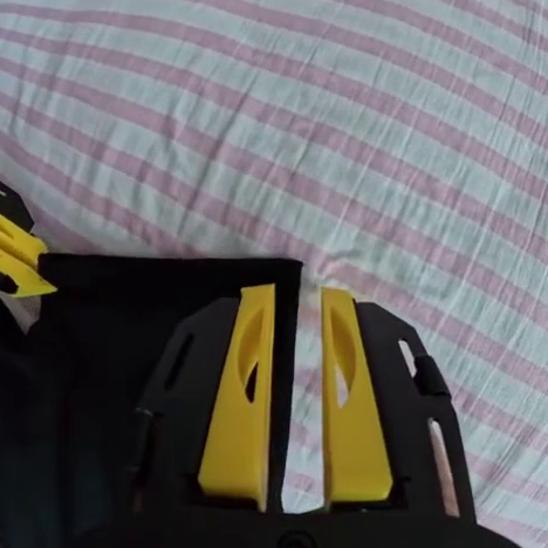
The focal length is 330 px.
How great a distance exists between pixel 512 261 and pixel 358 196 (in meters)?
0.104

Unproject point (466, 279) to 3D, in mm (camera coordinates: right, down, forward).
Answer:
(114, 2, 174)

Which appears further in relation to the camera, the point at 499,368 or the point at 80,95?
the point at 80,95

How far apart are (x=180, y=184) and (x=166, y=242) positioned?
0.040m

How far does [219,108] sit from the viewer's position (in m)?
0.207

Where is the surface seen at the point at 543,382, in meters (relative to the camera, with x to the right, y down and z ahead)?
(0.174, 0.069, 0.160)

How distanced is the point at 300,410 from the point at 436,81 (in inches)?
9.05

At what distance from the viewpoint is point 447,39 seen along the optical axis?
17.2 centimetres

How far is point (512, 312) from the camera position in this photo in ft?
0.546

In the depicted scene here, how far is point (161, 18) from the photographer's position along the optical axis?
218mm

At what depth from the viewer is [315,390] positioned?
19.5 centimetres

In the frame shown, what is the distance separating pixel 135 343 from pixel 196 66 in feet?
0.677

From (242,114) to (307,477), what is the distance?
246mm

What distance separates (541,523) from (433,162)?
0.282 m

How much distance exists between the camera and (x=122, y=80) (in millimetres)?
225

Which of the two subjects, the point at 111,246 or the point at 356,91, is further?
the point at 111,246

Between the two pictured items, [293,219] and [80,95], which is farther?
[80,95]

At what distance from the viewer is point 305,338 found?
7.72 inches

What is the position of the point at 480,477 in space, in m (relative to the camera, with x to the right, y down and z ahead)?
(0.140, 0.138, 0.169)

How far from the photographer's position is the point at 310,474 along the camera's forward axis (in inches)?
7.61

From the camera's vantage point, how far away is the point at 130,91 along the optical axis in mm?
223
